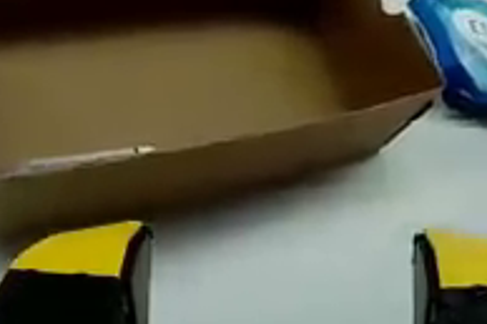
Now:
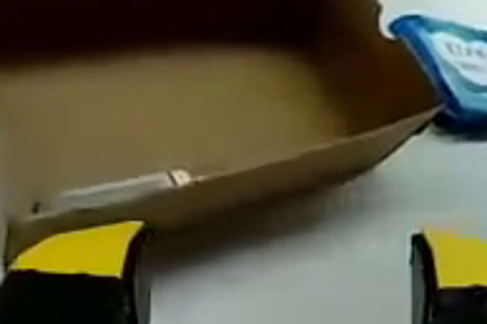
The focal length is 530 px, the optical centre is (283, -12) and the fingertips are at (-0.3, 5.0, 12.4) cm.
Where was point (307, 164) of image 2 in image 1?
[294, 140]
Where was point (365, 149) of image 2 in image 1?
[360, 127]
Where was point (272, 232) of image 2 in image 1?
[263, 214]
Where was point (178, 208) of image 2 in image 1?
[144, 180]
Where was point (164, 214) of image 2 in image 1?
[128, 185]
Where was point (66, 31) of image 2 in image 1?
[52, 7]
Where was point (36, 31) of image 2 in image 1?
[20, 8]
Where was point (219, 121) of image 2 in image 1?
[208, 97]
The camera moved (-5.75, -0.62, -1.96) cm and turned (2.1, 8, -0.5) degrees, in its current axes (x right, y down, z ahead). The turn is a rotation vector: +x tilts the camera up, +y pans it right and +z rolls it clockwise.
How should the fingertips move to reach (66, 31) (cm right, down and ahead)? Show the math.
Match in image 1: (52, 7)
Lens distortion: large, but it mostly cancels out here
With the camera's turn undone = (52, 7) rotated by (-2.1, -8, 0.5) degrees = (-43, 26)
Shift in x = -43 - 66 = -109 px
Pixels from centre = -43 - 283 = -326 px
Depth = (focal length * move right - pixels from centre * move ahead) / shift = (530 * (-5.75) - (-326) * (-1.96)) / (-109) = (-3047.5 - 638.96) / (-109) = -3686.46 / (-109) = 33.8 cm
Right of the camera ≈ -14.8 cm
Down from the camera ≈ 2.9 cm
Offset = (right, down, depth) - fingertips = (-14.8, 2.9, 33.8) - (-0.3, 5.0, 12.4) = (-14.5, -2.1, 21.4) cm
Would closing now pinch that exact spot? no
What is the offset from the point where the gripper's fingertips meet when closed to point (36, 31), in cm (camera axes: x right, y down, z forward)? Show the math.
Match in image 1: (20, 8)
Lens distortion: large, but it mostly cancels out here
With the camera's turn undone = (20, 8) rotated by (-2.1, -8, 0.5) degrees = (-81, 27)
Shift in x = -81 - 36 = -117 px
Pixels from centre = -81 - 283 = -364 px
Depth = (focal length * move right - pixels from centre * move ahead) / shift = (530 * (-5.75) - (-364) * (-1.96)) / (-117) = (-3047.5 - 713.44) / (-117) = -3760.94 / (-117) = 32.1 cm
Right of the camera ≈ -16.2 cm
Down from the camera ≈ 2.8 cm
Offset = (right, down, depth) - fingertips = (-16.2, 2.8, 32.1) - (-0.3, 5.0, 12.4) = (-15.9, -2.2, 19.7) cm
Would closing now pinch that exact spot? no
